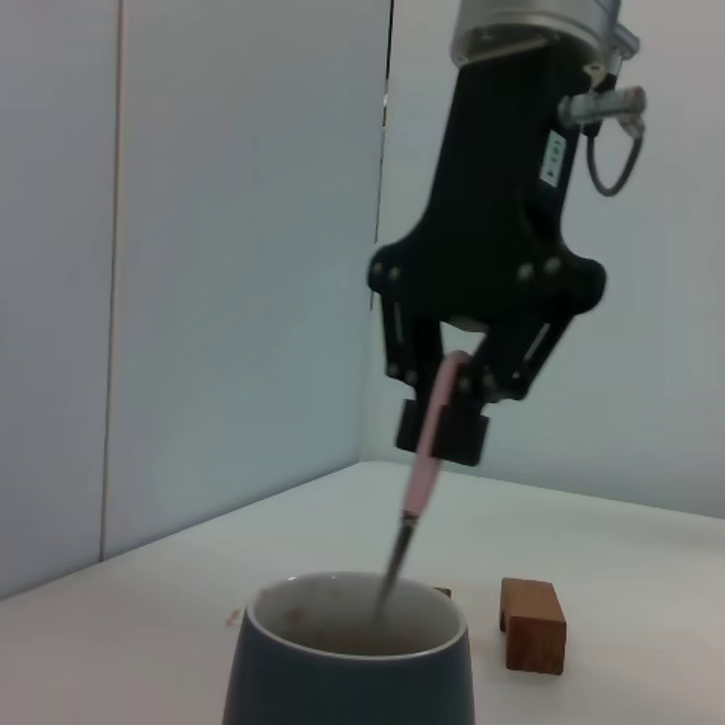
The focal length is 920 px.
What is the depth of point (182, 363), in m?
0.69
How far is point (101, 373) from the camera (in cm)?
61.7
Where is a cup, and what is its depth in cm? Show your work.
Position in the image: (314, 663)
Edge pixels: (236, 648), (468, 648)
Span in the image = 468 - 236 = 232 px
Real span ~ 7.6 cm
Depth = focal length * real span / span in the image = 920 * 7.6 / 232 = 30.1 cm
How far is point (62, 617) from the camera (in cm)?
53.7
